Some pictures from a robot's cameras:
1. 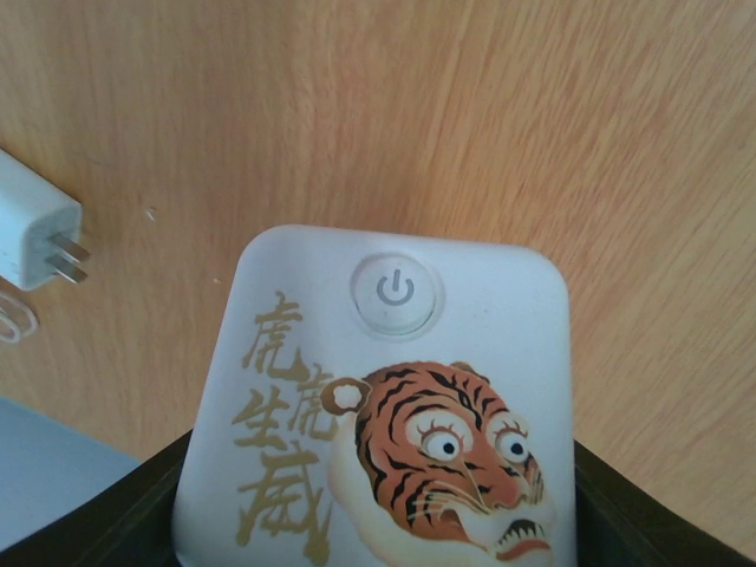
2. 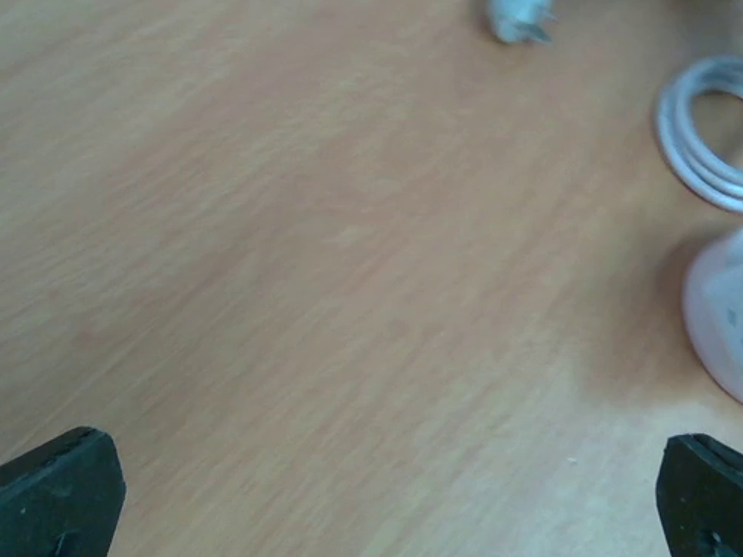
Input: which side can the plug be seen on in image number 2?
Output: right
